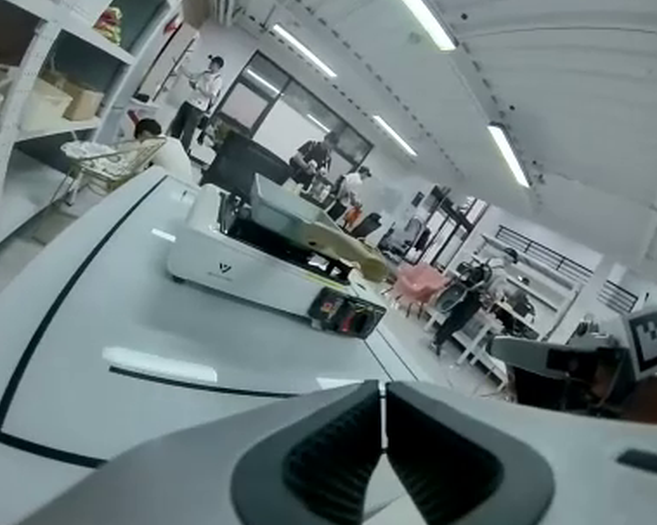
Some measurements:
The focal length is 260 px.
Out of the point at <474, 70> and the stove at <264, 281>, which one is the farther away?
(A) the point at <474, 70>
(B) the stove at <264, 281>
(A)
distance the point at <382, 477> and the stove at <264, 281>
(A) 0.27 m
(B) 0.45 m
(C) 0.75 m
(A)
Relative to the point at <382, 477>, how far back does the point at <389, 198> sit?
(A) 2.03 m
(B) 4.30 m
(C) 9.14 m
(B)
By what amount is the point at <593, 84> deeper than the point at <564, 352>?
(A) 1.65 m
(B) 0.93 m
(B)
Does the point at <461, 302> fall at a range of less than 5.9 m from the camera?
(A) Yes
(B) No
(A)
